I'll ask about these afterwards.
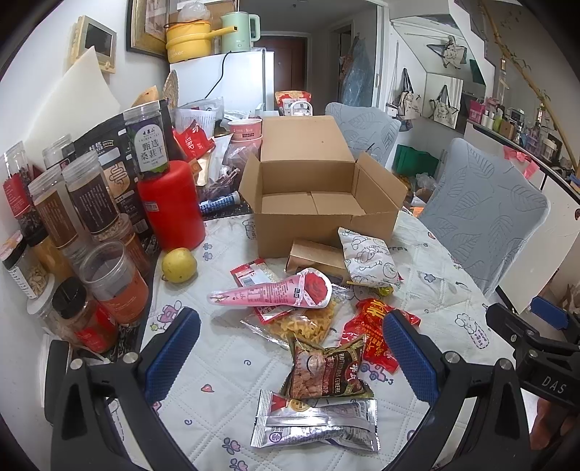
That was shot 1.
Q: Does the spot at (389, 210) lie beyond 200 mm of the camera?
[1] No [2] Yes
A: 2
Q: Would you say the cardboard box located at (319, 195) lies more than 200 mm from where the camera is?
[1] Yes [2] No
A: 1
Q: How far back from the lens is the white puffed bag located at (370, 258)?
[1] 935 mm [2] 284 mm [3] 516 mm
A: 2
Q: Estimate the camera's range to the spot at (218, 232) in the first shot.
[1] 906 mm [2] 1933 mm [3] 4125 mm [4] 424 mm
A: 4
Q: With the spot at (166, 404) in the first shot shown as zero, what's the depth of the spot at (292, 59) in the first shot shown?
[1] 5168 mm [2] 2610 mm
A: 2
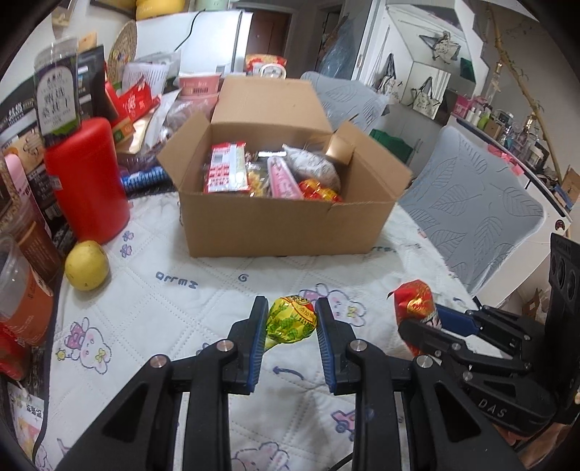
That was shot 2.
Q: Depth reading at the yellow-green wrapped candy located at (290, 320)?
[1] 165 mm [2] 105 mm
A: 2
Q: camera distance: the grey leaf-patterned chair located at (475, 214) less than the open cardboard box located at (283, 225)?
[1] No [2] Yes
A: 1
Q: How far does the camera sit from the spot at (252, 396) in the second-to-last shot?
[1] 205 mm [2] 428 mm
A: 1
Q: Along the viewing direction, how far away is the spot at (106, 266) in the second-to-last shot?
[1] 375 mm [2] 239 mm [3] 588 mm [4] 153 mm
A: 2
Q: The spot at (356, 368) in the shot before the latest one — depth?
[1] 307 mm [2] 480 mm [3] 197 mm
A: 3
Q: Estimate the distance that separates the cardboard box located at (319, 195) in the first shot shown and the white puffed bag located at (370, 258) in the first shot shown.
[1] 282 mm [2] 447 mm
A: 1
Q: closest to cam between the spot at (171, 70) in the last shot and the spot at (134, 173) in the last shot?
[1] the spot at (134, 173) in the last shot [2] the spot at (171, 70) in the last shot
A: 1
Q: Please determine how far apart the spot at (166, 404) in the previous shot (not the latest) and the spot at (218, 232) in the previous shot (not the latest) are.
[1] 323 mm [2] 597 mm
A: 1
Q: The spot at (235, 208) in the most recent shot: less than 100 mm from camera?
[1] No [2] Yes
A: 1
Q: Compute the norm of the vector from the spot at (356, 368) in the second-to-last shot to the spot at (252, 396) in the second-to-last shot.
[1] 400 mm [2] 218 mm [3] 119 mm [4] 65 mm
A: 3
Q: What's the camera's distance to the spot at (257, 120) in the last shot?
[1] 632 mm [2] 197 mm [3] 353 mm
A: 3
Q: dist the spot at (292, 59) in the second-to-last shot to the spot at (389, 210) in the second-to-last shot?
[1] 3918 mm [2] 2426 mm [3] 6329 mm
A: 1
